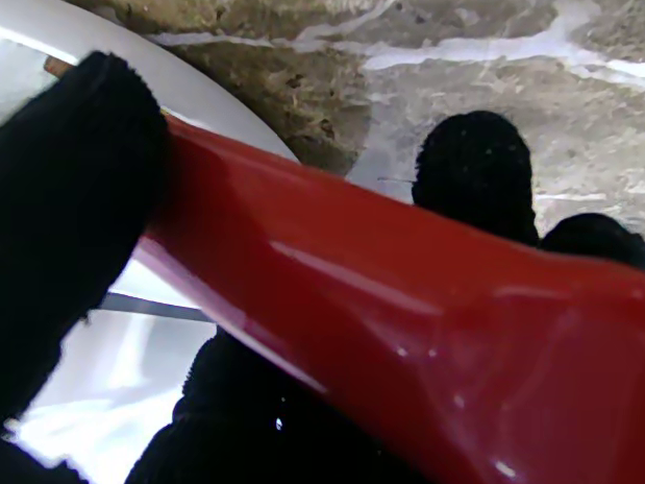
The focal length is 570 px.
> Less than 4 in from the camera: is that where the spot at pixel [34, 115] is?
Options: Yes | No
Yes
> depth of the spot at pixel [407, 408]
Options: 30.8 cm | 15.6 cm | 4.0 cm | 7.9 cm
7.9 cm
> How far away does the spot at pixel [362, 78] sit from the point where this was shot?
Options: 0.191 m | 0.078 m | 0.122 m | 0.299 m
0.191 m
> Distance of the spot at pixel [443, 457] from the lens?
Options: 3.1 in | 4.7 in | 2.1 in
3.1 in
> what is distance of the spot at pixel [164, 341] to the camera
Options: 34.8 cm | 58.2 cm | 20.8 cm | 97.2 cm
58.2 cm
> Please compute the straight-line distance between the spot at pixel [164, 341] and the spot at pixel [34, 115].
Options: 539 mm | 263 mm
539 mm
